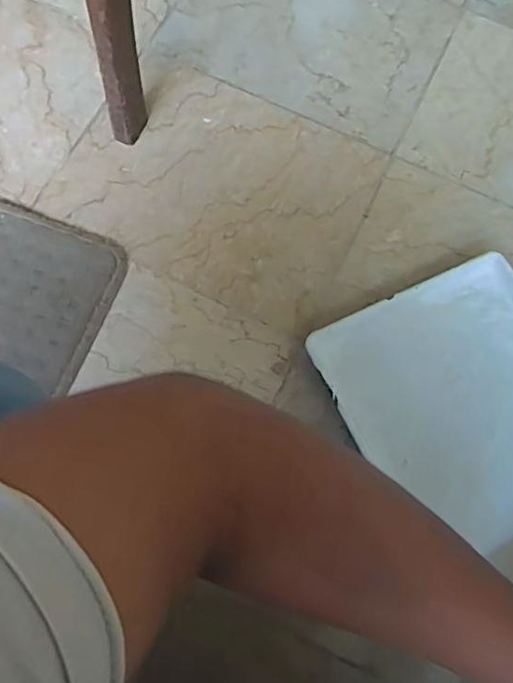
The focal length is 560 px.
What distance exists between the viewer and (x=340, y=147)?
2.534 ft

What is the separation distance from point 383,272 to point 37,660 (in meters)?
0.635

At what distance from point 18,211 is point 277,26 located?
46.4cm

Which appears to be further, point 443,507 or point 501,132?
point 501,132

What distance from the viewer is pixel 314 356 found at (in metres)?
0.657

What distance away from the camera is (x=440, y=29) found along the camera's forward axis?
808 millimetres

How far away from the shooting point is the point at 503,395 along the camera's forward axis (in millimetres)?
653

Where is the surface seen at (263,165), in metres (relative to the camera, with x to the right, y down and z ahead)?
(0.010, -0.247, 0.769)

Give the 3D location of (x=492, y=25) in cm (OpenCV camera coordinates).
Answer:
(36.3, -48.7, 80.1)

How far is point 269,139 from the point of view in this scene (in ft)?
2.553

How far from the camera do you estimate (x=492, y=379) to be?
25.95 inches

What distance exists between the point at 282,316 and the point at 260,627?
0.350m

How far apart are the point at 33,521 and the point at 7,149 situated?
733 millimetres

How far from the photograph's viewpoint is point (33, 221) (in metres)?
0.747

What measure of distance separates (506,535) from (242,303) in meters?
0.408

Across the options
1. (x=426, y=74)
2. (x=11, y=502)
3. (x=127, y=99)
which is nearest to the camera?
(x=11, y=502)

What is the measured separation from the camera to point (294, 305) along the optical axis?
72.4 centimetres

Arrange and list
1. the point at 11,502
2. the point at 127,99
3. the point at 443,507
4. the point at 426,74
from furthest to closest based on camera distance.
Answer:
the point at 426,74 → the point at 127,99 → the point at 443,507 → the point at 11,502

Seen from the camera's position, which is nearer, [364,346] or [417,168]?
[364,346]

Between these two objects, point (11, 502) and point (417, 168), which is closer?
point (11, 502)

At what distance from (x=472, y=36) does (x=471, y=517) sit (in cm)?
69.0

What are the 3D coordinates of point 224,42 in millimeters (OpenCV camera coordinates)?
(-47, -449, 816)

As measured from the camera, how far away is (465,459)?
2.125 ft
